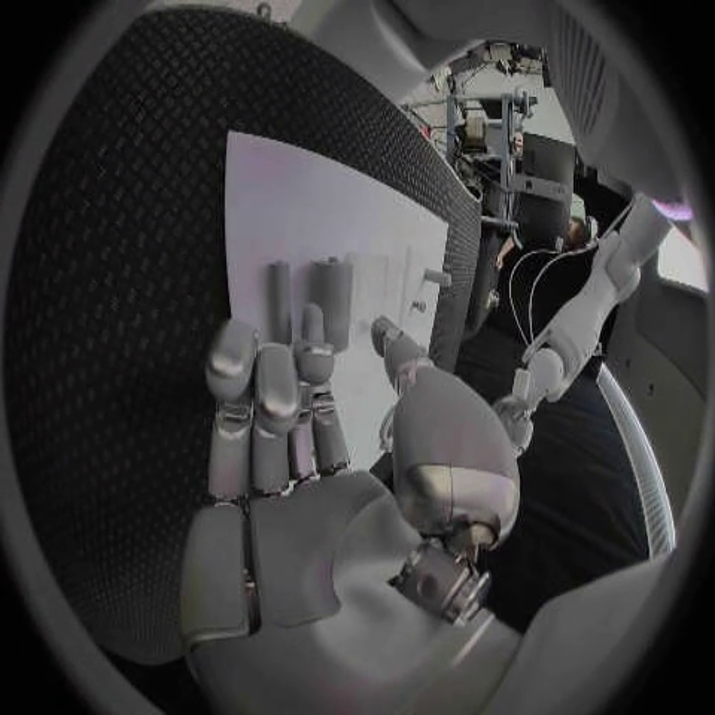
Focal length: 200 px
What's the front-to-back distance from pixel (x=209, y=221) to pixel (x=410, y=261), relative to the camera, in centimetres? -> It's 17.0 centimetres deeper.
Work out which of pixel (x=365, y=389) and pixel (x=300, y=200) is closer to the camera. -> The closer one is pixel (x=300, y=200).
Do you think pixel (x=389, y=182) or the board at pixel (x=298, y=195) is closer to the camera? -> It looks like the board at pixel (x=298, y=195) is nearer.
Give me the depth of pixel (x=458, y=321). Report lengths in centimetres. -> Around 60.6 centimetres.
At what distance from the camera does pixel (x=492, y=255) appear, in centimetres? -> Depth: 120.3 centimetres.
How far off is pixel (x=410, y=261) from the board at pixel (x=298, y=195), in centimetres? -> 18.2 centimetres
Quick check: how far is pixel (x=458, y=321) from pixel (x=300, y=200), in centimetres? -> ~61.2 centimetres
